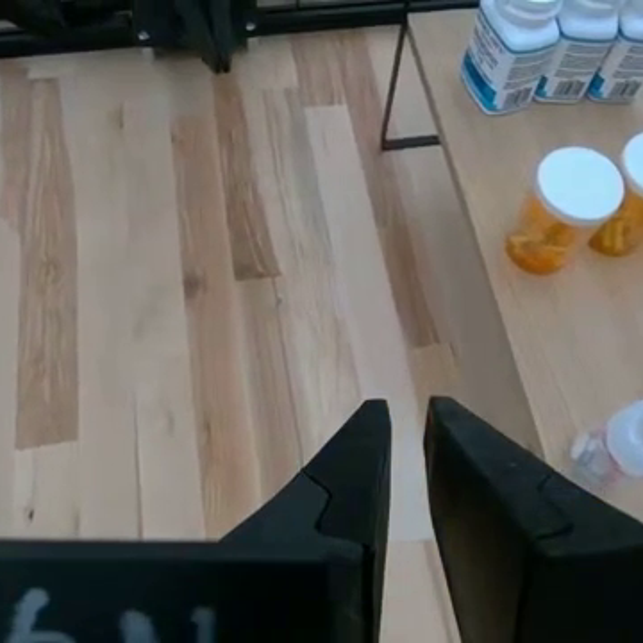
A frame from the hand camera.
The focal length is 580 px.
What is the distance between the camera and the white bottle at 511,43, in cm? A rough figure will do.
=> Roughly 36 cm from the viewpoint.
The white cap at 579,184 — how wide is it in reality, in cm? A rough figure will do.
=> My estimate is 5 cm.
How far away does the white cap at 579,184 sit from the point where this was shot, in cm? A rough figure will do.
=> I'd estimate 30 cm.
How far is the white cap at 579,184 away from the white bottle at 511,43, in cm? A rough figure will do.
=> Roughly 12 cm in a straight line.
